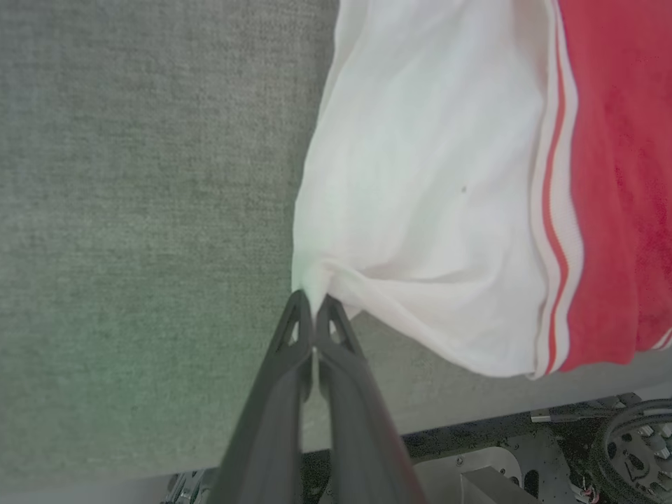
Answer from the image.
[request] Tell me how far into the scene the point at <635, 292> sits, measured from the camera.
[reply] 13.8cm.
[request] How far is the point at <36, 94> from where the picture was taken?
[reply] 7.4cm.
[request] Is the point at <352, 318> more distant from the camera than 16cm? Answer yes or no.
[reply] No.
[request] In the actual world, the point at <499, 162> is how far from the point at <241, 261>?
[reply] 8.3cm.
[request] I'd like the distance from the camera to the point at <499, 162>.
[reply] 10.6cm.
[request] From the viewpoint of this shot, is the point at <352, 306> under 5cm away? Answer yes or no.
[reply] No.
